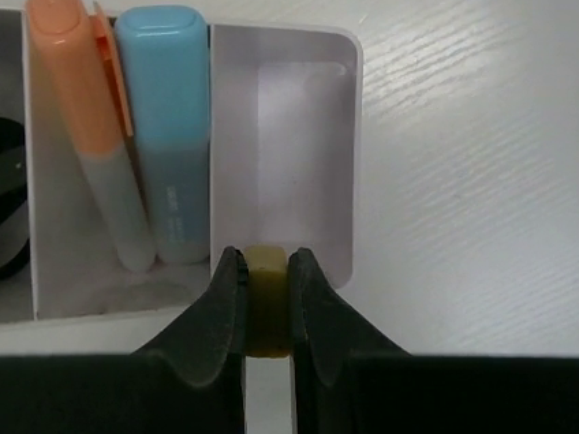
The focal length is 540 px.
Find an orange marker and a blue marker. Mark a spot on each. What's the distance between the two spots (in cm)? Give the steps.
Orange marker: pixel (74, 44), depth ≈ 12.4 cm
Blue marker: pixel (163, 40), depth ≈ 13.5 cm
Gap across the image ≈ 1.9 cm
Depth gap = 13.5 - 12.4 = 1.1 cm
Total distance = sqrt(gap across the image^2 + depth gap^2) = sqrt(1.9^2 + 1.1^2) = 2.2 cm
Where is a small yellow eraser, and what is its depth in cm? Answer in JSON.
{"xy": [268, 336], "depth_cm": 11.7}
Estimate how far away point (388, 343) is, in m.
0.08
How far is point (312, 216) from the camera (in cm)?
25.9
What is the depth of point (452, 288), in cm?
25.9
